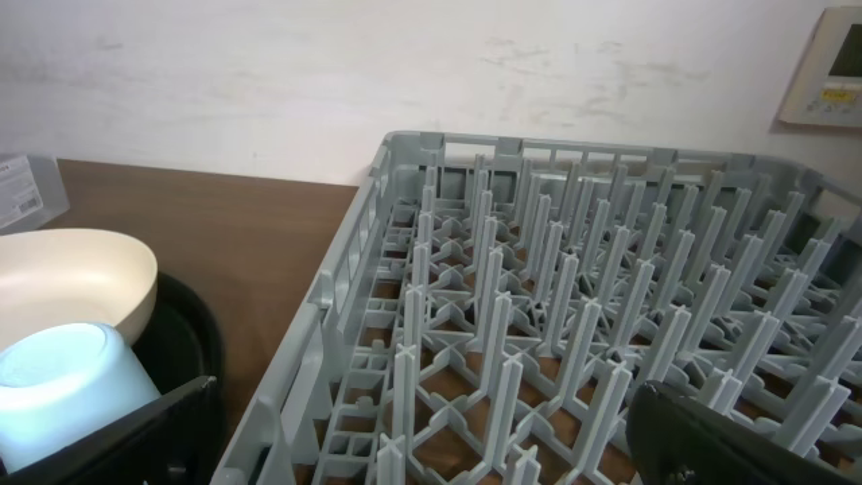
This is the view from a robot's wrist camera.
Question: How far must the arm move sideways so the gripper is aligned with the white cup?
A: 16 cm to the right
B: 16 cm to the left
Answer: B

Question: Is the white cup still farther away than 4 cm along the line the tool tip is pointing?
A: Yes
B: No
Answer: A

